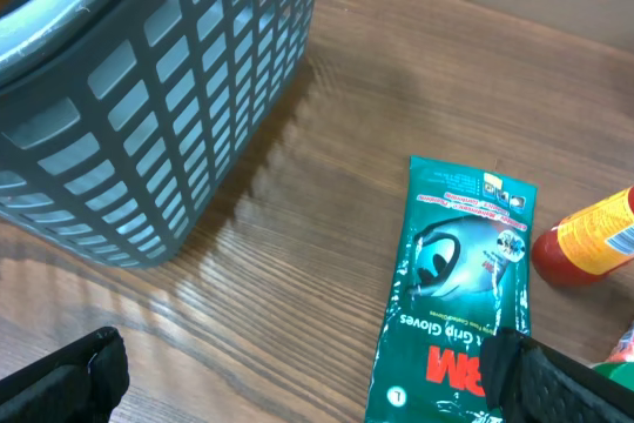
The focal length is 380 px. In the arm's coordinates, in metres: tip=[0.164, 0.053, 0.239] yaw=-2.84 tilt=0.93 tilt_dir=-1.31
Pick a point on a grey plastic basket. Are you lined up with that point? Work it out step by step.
Grey plastic basket: pixel (99, 136)
Going straight down, the gripper lands at: (288, 390)
Offset right in the image ≈ -0.093 m
Offset up in the image ≈ 0.095 m
Image right, in the arm's axes = (cos(yaw), sin(yaw)) = (cos(-2.84), sin(-2.84)) = (-0.955, -0.297)
Image up, in the arm's axes = (-sin(yaw), cos(yaw)) = (0.297, -0.955)
Move = offset right × image right + offset up × image up = -0.093 × (-0.955, -0.297) + 0.095 × (0.297, -0.955) = (0.117, -0.063) m
Goal = tip + move = (0.164, 0.053) + (0.117, -0.063) = (0.281, -0.010) m
Length of the move = √(0.117² + (-0.063)²) = 0.133 m
Lined up (within 0.02 m)? 0.133 ≥ 0.02, so no
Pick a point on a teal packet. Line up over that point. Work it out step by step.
Teal packet: pixel (458, 293)
Going straight down, the gripper lands at: (288, 390)
Offset right in the image ≈ 0.155 m
Offset up in the image ≈ 0.084 m
Image right, in the arm's axes = (cos(yaw), sin(yaw)) = (cos(-2.84), sin(-2.84)) = (-0.955, -0.297)
Image up, in the arm's axes = (-sin(yaw), cos(yaw)) = (0.297, -0.955)
Move = offset right × image right + offset up × image up = 0.155 × (-0.955, -0.297) + 0.084 × (0.297, -0.955) = (-0.123, -0.126) m
Goal = tip + move = (0.164, 0.053) + (-0.123, -0.126) = (0.041, -0.073) m
Length of the move = √((-0.123)² + (-0.126)²) = 0.176 m
Lined up before moving (within 0.02 m)? 0.176 ≥ 0.02, so no
